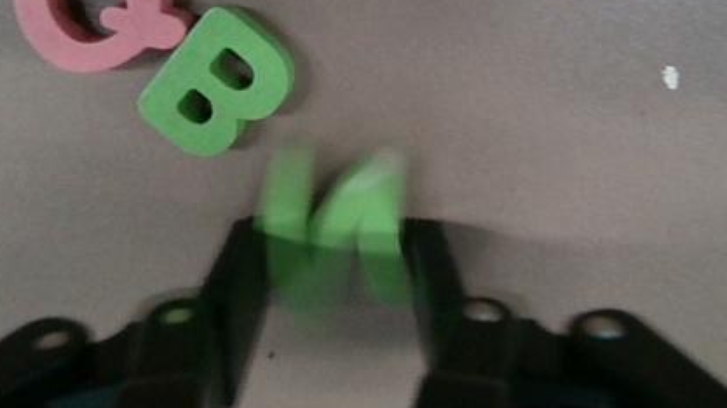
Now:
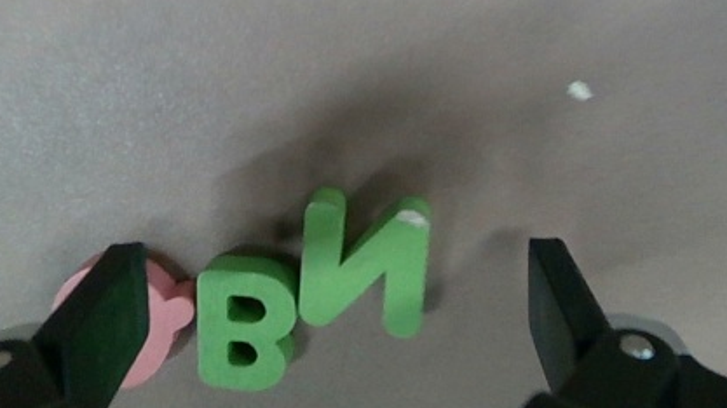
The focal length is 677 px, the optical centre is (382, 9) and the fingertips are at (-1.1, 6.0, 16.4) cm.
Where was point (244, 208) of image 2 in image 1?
out of view
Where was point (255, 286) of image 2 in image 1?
[259, 55]
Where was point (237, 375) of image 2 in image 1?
[176, 125]
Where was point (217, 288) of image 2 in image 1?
[220, 32]
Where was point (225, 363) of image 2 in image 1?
[173, 106]
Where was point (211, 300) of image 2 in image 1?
[205, 40]
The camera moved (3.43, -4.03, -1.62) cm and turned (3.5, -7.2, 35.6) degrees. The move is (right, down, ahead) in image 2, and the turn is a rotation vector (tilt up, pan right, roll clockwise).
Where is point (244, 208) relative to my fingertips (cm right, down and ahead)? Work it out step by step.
Same point in image 1: out of view, so can't triangulate
Depth: about 16.8 cm
Right of the camera = (x - centre x) * depth / focal length = (244 - 382) * 16.8 / 677 = -3.4 cm
Down from the camera = (y - centre y) * depth / focal length = (208 - 9) * 16.8 / 677 = 4.9 cm
From the fingertips = (right, down, depth) - fingertips = (-3.4, 4.9, 16.8) - (-1.1, 6.0, 16.4) = (-2.3, -1.1, 0.4) cm
Would closing now pinch that exact spot? maybe
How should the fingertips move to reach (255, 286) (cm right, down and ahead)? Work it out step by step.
Same point in image 1: (259, 55)
Lens distortion: small
Without the rotation = (259, 55) rotated by (-3.5, 7.2, -35.6) degrees = (401, 131)
Disparity in y = 131 - 286 = -155 px
Pixels from centre = 131 - 9 = 122 px
Depth = (focal length * move down - pixels from centre * move ahead) / disparity = (677 * (-4.03) - 122 * (-1.62)) / (-155) = (-2728.31 - (-197.64)) / (-155) = -2530.67 / (-155) = 16.3 cm
Right of the camera = (x - centre x) * depth / focal length = (255 - 382) * 16.3 / 677 = -3.1 cm
Down from the camera = (y - centre y) * depth / focal length = (286 - 9) * 16.3 / 677 = 6.7 cm
From the fingertips = (right, down, depth) - fingertips = (-3.1, 6.7, 16.3) - (-1.1, 6.0, 16.4) = (-2.0, 0.7, -0.1) cm
Would closing now pinch that exact spot? maybe
